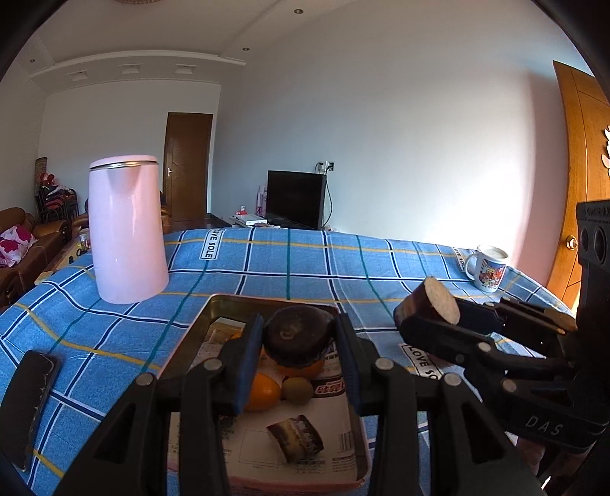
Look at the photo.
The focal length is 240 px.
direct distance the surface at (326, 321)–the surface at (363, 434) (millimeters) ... 84
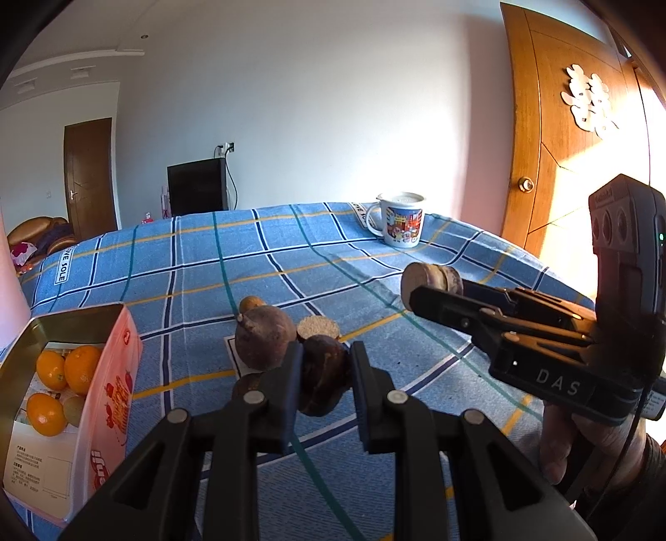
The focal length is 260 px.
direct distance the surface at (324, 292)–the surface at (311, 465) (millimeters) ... 205
